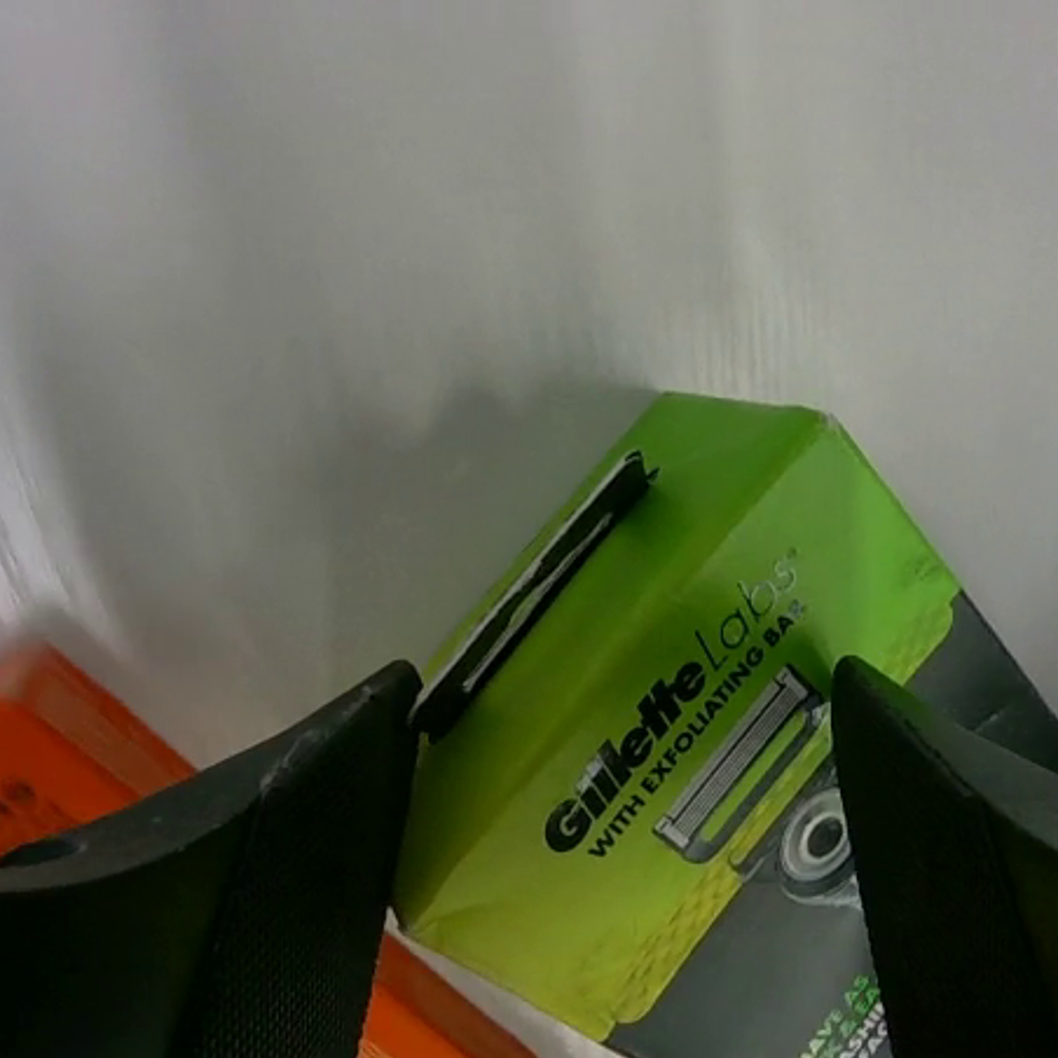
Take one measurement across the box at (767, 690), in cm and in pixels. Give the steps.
Physical span ≈ 9.7 cm
Edges: (595, 1034), (876, 473)
Apparent span = √((876 - 595)² + (1034 - 473)²) = 627 px
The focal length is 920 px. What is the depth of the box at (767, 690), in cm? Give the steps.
Depth = focal length · physical span / apparent span = 920 · 9.7 / 627 = 14.2 cm
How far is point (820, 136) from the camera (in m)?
0.185
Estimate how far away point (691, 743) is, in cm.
13.6
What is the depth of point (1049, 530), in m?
0.243
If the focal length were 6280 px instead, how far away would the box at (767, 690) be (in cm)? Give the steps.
Depth = focal length · physical span / apparent span = 6280 · 9.7 / 627 = 97.2 cm
